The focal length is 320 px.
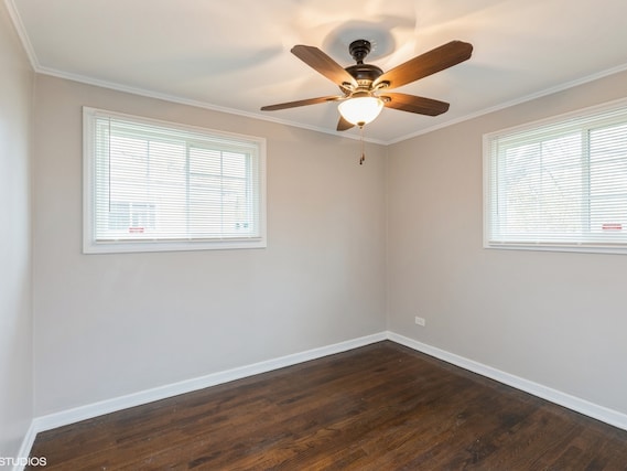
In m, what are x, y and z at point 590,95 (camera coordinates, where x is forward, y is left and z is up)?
(2.53, -2.13, 1.08)

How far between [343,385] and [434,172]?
246cm

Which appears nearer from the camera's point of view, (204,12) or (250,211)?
(204,12)

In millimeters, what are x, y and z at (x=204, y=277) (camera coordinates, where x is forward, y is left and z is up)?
(2953, 1005, -385)

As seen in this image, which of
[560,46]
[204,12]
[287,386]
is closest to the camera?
[204,12]

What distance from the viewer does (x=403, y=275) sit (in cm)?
406

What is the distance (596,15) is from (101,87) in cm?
330

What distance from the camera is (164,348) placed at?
109 inches

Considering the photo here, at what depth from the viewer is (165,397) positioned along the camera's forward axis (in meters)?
2.75

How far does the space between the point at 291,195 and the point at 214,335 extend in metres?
1.60

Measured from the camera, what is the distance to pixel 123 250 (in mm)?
2581

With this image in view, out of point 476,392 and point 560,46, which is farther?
point 476,392

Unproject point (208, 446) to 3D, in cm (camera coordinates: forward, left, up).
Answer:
(216, 70, -141)

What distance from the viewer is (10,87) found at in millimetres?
1751

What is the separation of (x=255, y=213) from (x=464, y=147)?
2270 mm

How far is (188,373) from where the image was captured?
2.88m

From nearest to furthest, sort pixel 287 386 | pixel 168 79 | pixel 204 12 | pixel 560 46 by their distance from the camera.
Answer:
pixel 204 12 → pixel 560 46 → pixel 168 79 → pixel 287 386

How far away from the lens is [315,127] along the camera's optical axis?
3597 millimetres

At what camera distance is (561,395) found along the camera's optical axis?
2688 mm

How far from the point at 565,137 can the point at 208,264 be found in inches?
128

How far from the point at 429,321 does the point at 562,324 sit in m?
1.31

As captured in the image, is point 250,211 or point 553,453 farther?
point 250,211

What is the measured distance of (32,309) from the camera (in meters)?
2.25
